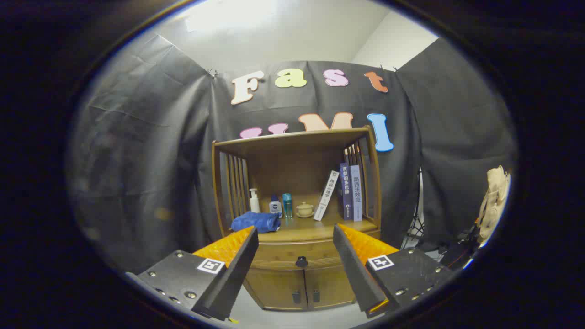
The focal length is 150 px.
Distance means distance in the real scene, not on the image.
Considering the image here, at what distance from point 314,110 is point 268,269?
3.186ft

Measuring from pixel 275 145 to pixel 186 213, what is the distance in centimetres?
67.5

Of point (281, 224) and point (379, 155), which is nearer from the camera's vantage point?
point (281, 224)

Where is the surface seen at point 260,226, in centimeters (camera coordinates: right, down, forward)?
(-12.6, 22.9, 48.8)

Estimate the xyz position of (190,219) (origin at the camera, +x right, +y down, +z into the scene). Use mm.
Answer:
(-619, 331, 678)

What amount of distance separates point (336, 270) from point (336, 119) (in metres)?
0.894

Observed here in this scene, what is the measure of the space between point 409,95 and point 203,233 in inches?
78.98

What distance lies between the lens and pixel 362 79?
3.026 ft

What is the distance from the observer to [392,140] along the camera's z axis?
0.857 metres

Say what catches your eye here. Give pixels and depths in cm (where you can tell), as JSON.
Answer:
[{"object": "countertop", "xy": [301, 230], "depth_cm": 51.9}, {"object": "cabinet", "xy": [297, 283]}, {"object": "drawer", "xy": [293, 254], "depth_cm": 41.2}, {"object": "blue cloth", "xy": [256, 221], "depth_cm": 50.4}, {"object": "lidded cup", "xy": [304, 209], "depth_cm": 67.0}, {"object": "pump bottle", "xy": [253, 200], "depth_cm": 69.3}]

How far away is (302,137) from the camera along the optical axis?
50.0cm

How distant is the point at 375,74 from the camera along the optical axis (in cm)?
93.1

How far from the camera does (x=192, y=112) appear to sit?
73.2 centimetres

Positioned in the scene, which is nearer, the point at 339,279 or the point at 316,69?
the point at 339,279

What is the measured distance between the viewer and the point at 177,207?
57.7 centimetres

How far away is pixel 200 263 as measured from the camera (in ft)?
0.189

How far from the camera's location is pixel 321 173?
0.786 metres
